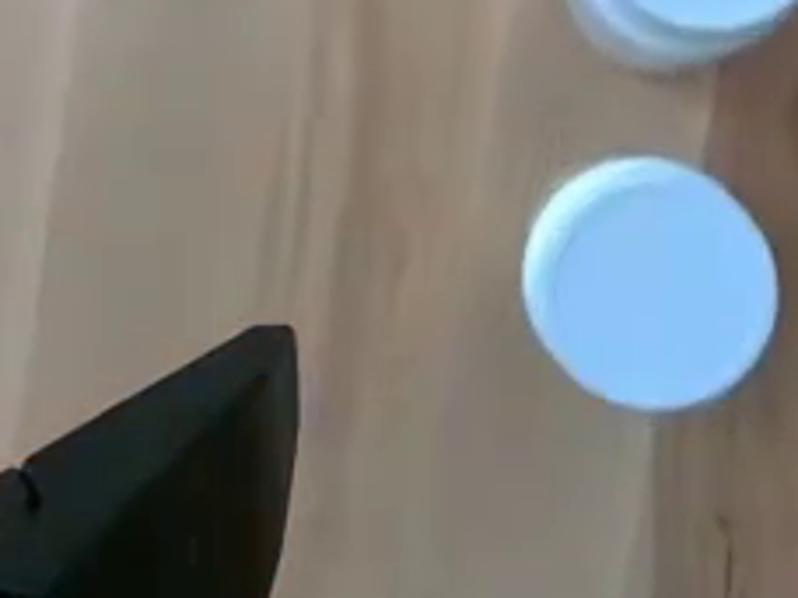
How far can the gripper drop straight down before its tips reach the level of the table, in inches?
5.1 inches
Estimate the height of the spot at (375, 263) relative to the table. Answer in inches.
0.0 inches
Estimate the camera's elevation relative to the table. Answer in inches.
9.4 inches
